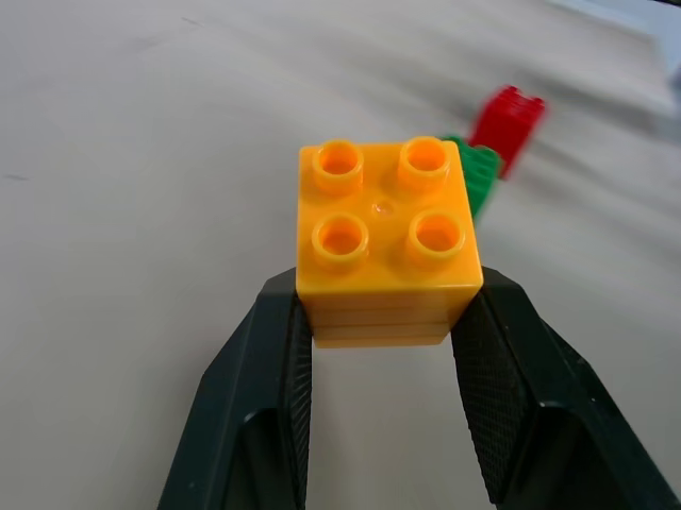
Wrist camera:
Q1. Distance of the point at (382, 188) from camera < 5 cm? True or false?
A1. false

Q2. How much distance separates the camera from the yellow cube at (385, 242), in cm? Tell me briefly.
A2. The camera is 7.9 cm from the yellow cube at (385, 242).

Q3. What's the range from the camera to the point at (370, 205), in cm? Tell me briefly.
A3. About 8.3 cm.

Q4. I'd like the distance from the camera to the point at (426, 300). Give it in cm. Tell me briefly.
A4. Roughly 7.8 cm from the viewpoint.

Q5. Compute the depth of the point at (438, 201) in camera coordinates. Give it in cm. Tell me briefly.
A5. Looks like 8.3 cm.

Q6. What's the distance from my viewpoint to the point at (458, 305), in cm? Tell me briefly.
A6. Around 8.1 cm.

